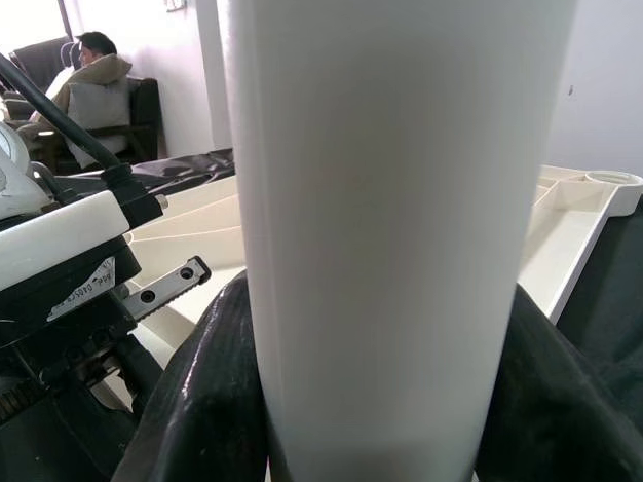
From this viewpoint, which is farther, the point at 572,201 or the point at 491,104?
the point at 572,201

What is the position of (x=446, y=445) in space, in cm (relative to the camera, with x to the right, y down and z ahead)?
(1.8, 2.9, 5.9)

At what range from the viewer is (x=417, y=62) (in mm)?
49

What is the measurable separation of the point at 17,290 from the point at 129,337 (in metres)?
0.063

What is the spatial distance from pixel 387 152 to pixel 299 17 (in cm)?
1.9

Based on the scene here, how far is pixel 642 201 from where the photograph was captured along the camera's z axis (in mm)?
446

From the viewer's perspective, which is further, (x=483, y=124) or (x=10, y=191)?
(x=10, y=191)

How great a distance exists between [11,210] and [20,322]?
3.7cm

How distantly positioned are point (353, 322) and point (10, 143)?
0.151 meters

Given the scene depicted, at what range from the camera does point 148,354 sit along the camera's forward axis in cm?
17.6

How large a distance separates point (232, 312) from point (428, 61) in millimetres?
46

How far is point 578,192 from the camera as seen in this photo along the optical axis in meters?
0.427

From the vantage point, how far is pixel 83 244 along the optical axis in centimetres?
12.7

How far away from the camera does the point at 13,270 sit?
0.375 feet

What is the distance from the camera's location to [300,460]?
0.200ft

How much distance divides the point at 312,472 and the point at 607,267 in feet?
1.123

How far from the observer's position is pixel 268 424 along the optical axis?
62mm

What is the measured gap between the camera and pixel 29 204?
0.136 meters

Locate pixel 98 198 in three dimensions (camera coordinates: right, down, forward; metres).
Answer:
(-0.070, -0.013, 0.130)

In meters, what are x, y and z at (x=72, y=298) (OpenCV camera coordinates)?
(-0.078, 0.018, 0.130)

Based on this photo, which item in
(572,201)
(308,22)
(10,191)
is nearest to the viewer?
(308,22)

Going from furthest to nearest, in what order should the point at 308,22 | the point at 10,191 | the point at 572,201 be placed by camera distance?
1. the point at 572,201
2. the point at 10,191
3. the point at 308,22

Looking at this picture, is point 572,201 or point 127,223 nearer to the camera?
point 127,223
